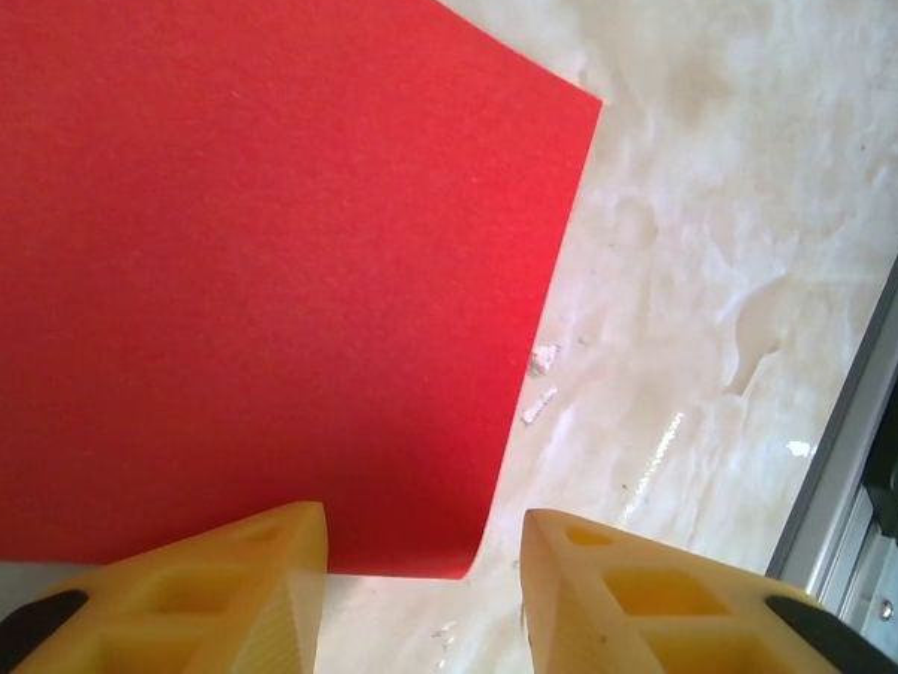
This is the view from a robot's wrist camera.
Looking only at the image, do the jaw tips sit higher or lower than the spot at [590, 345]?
lower

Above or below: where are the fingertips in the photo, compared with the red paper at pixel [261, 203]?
below

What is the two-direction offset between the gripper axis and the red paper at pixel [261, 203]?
left: 2.4 centimetres; up: 5.0 centimetres

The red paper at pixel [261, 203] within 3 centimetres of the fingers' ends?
nope

